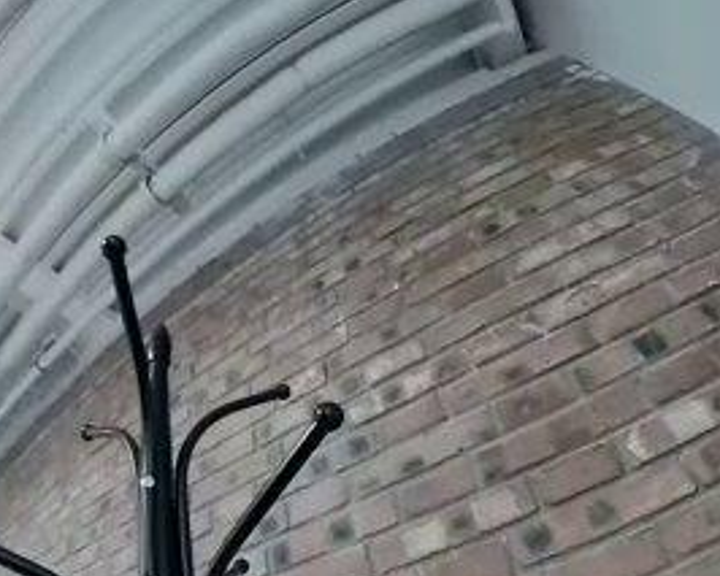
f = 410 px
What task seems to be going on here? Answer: No clear task is visible
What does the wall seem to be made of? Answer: The wall seems to be made of bricks with mortar between them.
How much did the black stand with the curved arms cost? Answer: I can't tell from the photo how much the stand cost.
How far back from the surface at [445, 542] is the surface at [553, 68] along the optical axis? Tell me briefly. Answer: That's about 65.8 cm.
